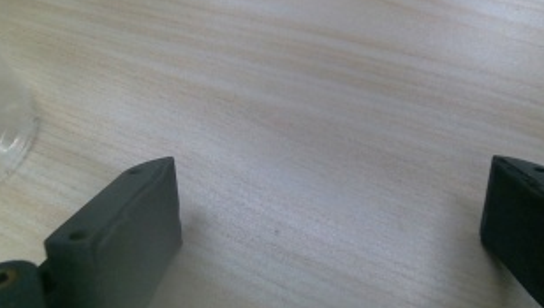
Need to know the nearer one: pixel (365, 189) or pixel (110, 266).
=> pixel (110, 266)
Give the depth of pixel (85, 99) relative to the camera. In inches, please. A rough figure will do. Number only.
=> 5
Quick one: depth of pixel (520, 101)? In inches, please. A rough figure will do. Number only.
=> 5
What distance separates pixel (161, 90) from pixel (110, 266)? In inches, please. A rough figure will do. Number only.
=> 3
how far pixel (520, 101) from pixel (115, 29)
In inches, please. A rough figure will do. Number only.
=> 6
